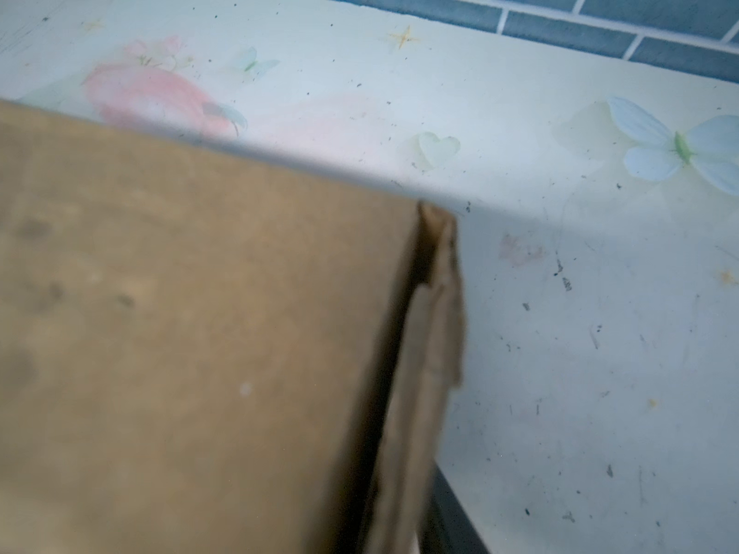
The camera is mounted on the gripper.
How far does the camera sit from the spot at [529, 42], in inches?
roughly 12.2 in
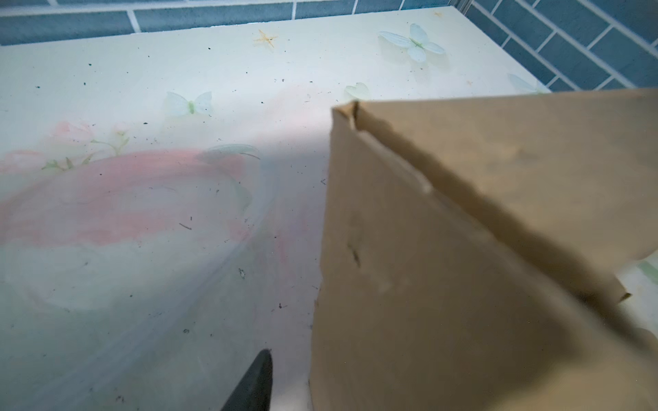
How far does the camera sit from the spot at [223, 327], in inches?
roughly 6.1 in
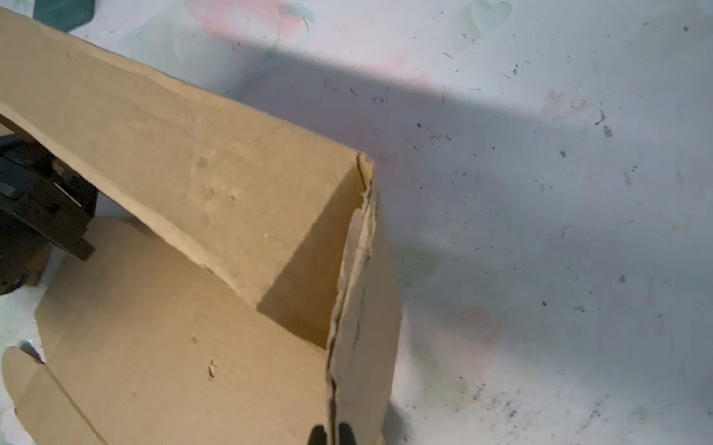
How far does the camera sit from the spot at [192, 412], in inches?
roughly 9.3 in
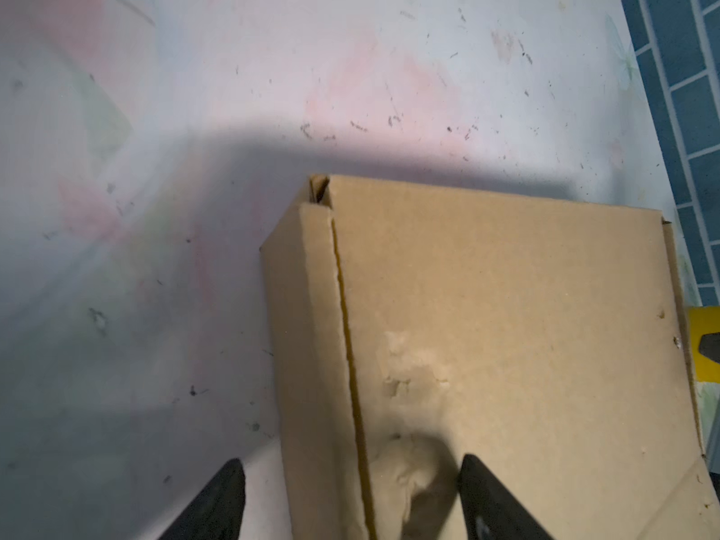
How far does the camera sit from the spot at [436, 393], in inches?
roughly 3.7 in
